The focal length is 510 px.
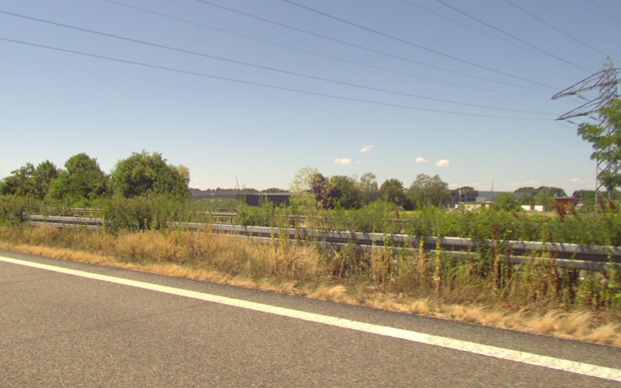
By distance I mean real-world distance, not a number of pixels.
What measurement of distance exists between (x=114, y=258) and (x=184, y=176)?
39.2 m

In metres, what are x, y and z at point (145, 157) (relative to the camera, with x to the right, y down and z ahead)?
(-16.49, -3.59, 48.80)

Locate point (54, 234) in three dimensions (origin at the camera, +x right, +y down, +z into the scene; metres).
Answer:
(-7.28, 1.13, 13.64)

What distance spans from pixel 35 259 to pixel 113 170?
44.6 metres

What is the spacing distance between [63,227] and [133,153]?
3660cm

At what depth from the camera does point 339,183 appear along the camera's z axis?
949 cm

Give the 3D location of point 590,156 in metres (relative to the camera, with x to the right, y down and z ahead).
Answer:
(13.28, -1.78, 26.40)

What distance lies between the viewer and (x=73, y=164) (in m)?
55.5

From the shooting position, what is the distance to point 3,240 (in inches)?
547

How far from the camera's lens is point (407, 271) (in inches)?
322

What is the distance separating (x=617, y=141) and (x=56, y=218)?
2559 centimetres

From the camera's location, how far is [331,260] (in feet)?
27.4

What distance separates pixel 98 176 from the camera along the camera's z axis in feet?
173

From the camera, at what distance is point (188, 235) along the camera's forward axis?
10269 mm

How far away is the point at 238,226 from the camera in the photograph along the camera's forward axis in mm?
10073

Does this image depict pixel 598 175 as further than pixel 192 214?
Yes

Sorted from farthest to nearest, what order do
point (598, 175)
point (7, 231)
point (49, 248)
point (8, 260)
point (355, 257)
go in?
point (598, 175) > point (7, 231) > point (49, 248) > point (8, 260) > point (355, 257)

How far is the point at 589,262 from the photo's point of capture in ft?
22.4

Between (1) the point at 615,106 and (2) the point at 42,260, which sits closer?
(2) the point at 42,260

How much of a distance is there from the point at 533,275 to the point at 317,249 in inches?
127

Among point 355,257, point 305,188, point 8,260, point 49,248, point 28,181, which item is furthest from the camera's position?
point 28,181

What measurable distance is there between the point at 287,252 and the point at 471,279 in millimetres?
2999
